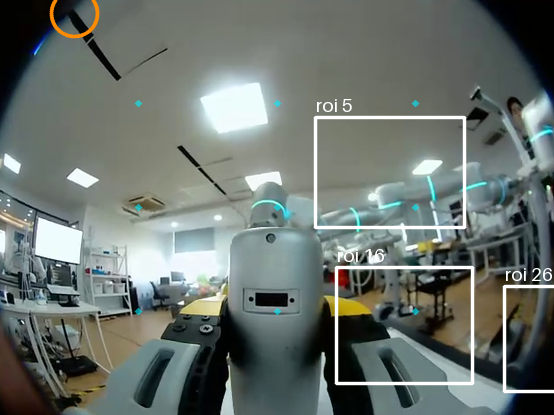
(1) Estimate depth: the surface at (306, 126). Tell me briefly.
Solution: About 7 feet from the camera.
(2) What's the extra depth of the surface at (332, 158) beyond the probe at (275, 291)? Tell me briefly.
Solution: Something like 9 feet.
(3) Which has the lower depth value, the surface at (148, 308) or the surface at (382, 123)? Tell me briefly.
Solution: Closer: the surface at (382, 123)
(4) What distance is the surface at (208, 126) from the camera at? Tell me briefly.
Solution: The camera is 6 feet from the surface at (208, 126).
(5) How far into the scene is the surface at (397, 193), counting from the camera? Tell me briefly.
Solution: About 2 feet from the camera.
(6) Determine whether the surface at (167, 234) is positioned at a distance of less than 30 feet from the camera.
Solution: yep
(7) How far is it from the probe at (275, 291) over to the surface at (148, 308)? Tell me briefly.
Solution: Around 19 feet.
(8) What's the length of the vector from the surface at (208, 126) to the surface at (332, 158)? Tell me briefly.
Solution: 7 feet or so.
